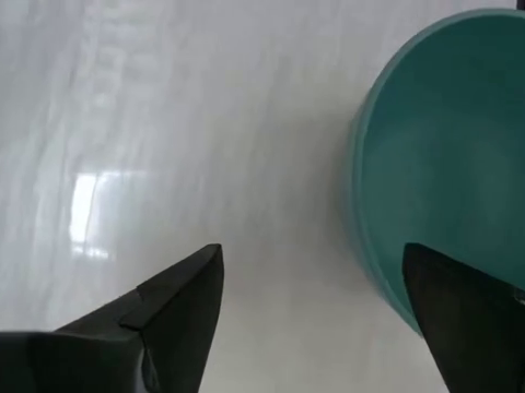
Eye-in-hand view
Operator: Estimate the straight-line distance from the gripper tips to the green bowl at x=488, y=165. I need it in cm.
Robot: 14.9
